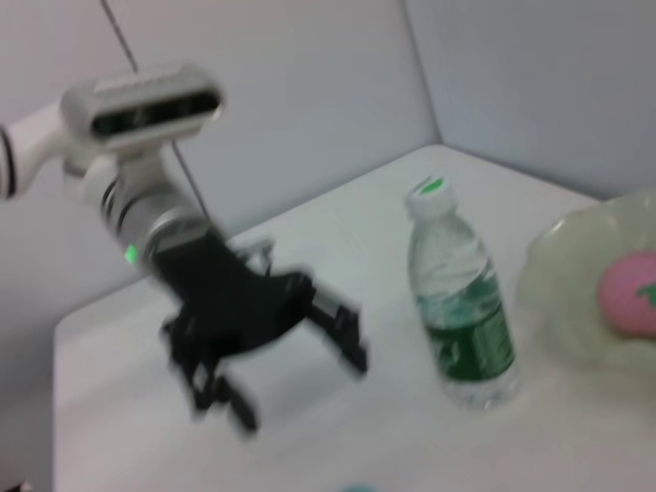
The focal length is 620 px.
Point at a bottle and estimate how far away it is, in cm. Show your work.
Location: (454, 286)
Edges: (418, 306), (496, 281)
Size in pixels = √((496 - 418)² + (306 - 281)²) = 82 px
Physical size ≈ 5.6 cm
Distance from the camera = focal length · physical size / size in pixels = 620 · 5.6 / 82 = 42.3 cm
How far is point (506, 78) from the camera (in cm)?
72.0
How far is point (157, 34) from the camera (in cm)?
75.6
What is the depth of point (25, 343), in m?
0.835
